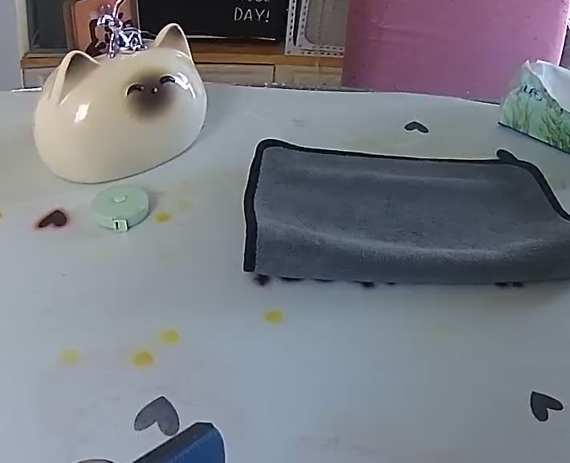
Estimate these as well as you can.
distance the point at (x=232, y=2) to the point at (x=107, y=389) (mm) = 1902
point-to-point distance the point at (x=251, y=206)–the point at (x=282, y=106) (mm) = 236
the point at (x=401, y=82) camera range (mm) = 1858
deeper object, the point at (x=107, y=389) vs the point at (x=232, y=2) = point at (x=232, y=2)
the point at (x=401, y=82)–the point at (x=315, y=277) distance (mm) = 1546
